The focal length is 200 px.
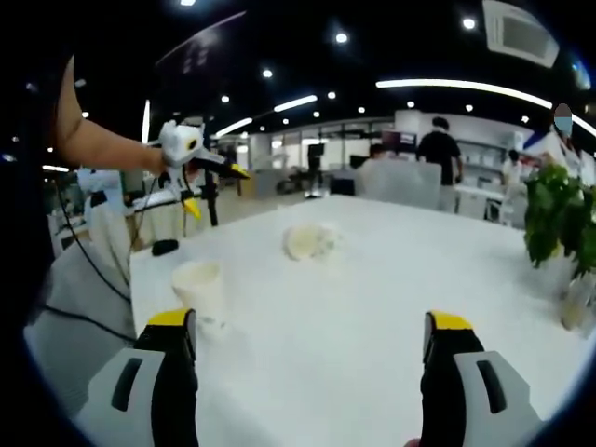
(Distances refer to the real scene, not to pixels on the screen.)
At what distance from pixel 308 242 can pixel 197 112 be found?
5.478 meters

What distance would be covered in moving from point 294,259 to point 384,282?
213 mm

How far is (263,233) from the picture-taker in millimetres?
642

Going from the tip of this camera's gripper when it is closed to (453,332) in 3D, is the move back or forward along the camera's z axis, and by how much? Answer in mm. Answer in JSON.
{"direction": "back", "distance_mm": 60}

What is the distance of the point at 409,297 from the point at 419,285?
0.050 meters

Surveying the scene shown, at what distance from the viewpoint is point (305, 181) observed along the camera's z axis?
5.749 meters

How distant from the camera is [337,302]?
0.312 m

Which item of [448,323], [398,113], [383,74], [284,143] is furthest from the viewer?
[284,143]

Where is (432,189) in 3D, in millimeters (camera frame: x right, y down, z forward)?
(694, -206, 926)

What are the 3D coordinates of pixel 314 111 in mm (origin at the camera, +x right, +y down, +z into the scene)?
(204, -3435, 5168)

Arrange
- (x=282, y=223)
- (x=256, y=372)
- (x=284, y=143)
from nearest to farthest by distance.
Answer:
(x=256, y=372) < (x=282, y=223) < (x=284, y=143)

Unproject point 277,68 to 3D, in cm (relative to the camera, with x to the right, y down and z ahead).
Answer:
(-54.9, -295.0, 277.9)

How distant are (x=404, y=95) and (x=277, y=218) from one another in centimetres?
504.5

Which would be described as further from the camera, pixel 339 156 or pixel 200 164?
pixel 339 156

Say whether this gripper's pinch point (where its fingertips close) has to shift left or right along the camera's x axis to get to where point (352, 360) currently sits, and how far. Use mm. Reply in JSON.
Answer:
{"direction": "right", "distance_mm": 44}

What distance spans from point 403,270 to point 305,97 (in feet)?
15.218

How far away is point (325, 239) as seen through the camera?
1.391 feet

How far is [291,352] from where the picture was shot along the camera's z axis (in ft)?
0.705

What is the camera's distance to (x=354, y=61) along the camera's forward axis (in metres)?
2.532

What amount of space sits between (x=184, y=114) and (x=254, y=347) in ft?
18.810

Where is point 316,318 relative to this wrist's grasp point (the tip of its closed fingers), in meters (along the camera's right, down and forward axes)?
(0.002, 0.084, 0.148)

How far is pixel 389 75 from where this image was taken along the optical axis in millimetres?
2847

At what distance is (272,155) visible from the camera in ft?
18.188

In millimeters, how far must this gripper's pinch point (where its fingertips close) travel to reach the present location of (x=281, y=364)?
137

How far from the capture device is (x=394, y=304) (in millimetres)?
291

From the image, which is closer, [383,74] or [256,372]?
[256,372]

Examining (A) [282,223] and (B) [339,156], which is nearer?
(A) [282,223]
